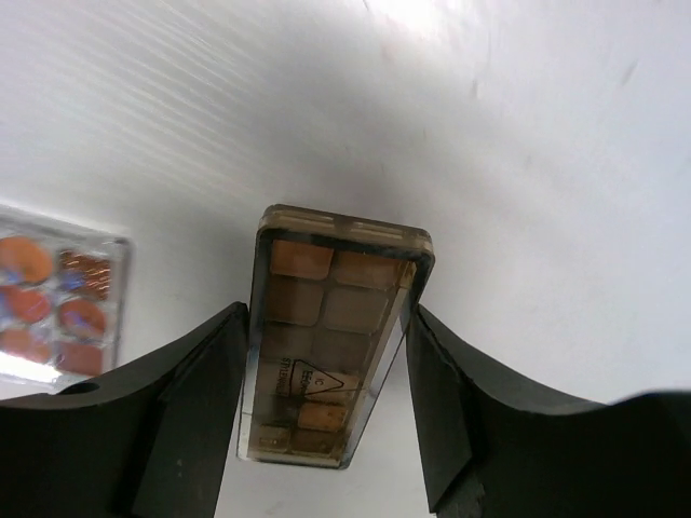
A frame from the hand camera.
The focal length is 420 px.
[INFO] larger camera distance the spot at x=669, y=318 or the spot at x=582, y=202: the spot at x=669, y=318
[INFO] Euclidean the spot at x=421, y=196–the multicoloured palette located at x=54, y=308: 144 millimeters
[INFO] the multicoloured palette located at x=54, y=308 camera range: 160 millimeters
[INFO] the long narrow brown palette located at x=328, y=336 z distance from camera: 147 millimeters
[INFO] 3D dist the long narrow brown palette located at x=328, y=336 to the spot at x=582, y=202: 103 millimeters
[INFO] the spot at x=421, y=196/the spot at x=327, y=58 farther from lens: the spot at x=421, y=196
[INFO] the spot at x=137, y=412 observed depth: 67 millimeters
[INFO] estimated depth of the spot at x=633, y=179: 148 millimeters
